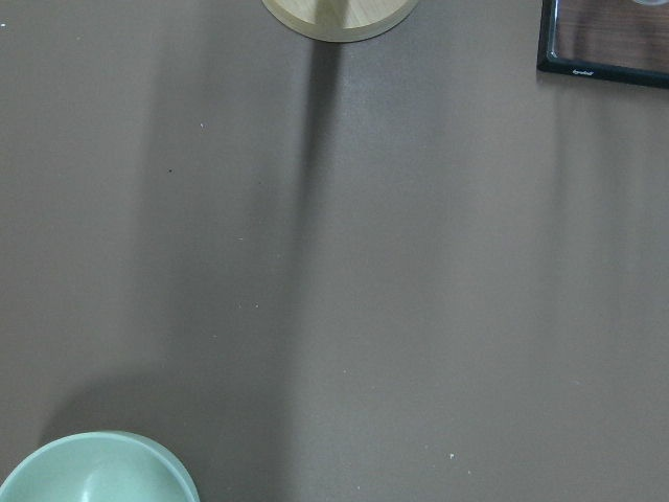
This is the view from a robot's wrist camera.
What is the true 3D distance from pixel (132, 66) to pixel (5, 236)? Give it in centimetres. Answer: About 16.6 cm, straight-line.
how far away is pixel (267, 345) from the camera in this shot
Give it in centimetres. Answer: About 36.7 cm.
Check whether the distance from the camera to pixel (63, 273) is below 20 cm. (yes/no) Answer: No
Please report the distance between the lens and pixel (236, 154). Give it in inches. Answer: Maybe 15.0 in.
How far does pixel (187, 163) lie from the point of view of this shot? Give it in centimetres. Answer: 38.1 cm or so.
